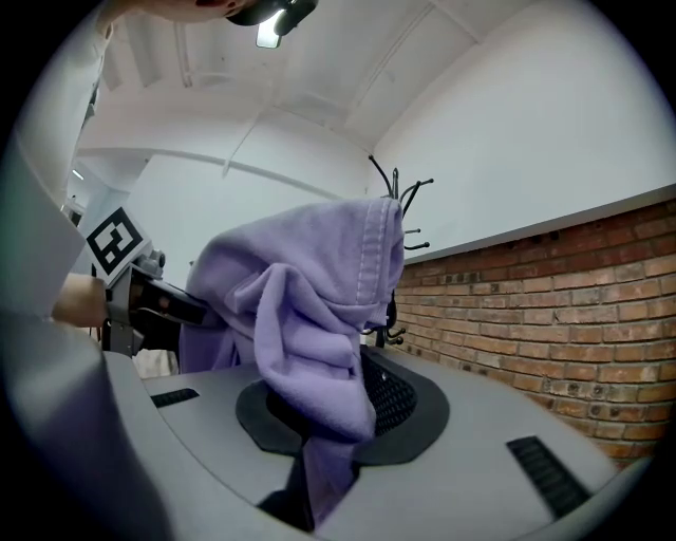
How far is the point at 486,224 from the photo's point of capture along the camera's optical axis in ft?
1.538

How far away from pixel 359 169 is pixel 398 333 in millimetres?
1806

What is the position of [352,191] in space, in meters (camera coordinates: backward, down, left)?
(-1.617, -0.823, -0.126)

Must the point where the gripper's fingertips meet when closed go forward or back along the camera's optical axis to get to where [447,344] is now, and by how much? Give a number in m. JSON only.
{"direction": "forward", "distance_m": 0.530}

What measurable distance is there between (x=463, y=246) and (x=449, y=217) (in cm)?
16.0

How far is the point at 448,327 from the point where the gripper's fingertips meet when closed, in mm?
804

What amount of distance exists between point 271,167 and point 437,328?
1.823m

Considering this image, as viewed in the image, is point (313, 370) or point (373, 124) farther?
point (373, 124)

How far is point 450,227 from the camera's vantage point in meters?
0.630

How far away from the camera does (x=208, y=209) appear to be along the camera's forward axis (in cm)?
110.5

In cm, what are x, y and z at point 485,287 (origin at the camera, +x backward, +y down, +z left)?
(-54.3, 8.5, -62.0)

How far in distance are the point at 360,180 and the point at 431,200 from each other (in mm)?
1142

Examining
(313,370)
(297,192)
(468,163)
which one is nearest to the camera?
(313,370)

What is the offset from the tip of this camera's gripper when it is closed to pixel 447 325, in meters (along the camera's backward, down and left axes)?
(-0.565, 0.230, -0.529)

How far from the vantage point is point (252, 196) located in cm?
126.7

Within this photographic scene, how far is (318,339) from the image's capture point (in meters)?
0.076

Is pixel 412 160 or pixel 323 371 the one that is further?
pixel 412 160

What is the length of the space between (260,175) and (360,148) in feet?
4.215

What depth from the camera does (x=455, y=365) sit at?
0.561 m

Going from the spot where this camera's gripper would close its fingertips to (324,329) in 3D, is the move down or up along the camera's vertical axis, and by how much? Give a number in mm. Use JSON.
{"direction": "up", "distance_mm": 21}

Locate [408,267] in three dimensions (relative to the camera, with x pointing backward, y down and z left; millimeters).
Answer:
(-1039, -2, -462)

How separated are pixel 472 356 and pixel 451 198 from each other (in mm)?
723

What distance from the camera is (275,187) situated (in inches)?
53.10

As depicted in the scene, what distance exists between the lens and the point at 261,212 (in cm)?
128.3

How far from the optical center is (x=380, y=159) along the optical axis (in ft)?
4.938

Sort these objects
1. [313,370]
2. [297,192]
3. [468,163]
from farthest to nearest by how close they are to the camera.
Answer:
[297,192] > [468,163] > [313,370]

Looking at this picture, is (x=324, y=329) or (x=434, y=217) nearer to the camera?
(x=324, y=329)
